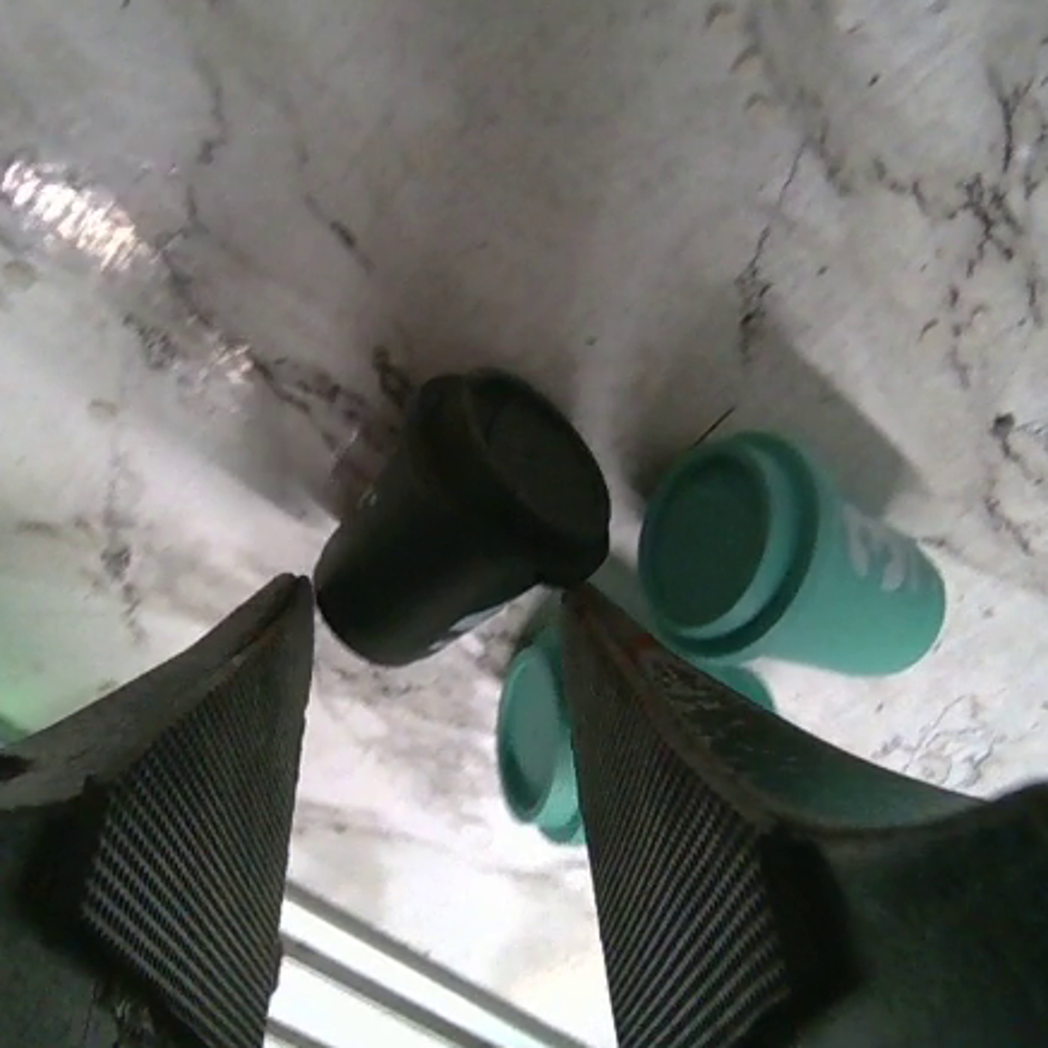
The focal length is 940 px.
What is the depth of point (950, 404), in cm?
15.4
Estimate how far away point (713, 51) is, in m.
0.127
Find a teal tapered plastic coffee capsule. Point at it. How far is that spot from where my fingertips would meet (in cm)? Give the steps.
Where the fingertips would meet: pixel (405, 596), depth ≈ 15.0 cm
Teal tapered plastic coffee capsule: pixel (759, 564), depth ≈ 13.0 cm
Ahead = object depth - fingertip depth = 13.0 - 15.0 = -2.0 cm
Right of the fingertips ≈ 5.0 cm
Down from the fingertips ≈ -0.7 cm
Straight-line distance = sqrt(ahead^2 + right^2 + down^2) = sqrt((-2.0)^2 + 5.0^2 + (-0.7)^2) = 5.4 cm
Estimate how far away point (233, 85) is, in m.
0.128
